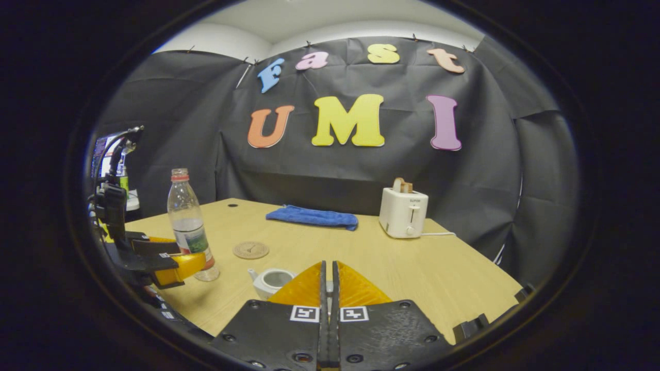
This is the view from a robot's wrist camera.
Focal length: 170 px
How far away does the point at (230, 233) sit from the point where this was shot, in centimetres? Just the number. Answer: 43.7
The round coaster located at (251, 250) or the blue cloth located at (312, 216), which one's closer? Answer: round coaster
Which is nearer to us in this shot, the white toaster located at (402, 212) or the point at (452, 269)? Answer: point at (452, 269)
Let me know the depth of the point at (457, 242). Measure in centimetres. Just the number. Answer: 40.3
farther from camera: the point at (450, 275) than the point at (445, 287)? Yes or no? Answer: yes
Say the depth of the point at (457, 213). Measure in centimetres. Just the number. Answer: 59.5
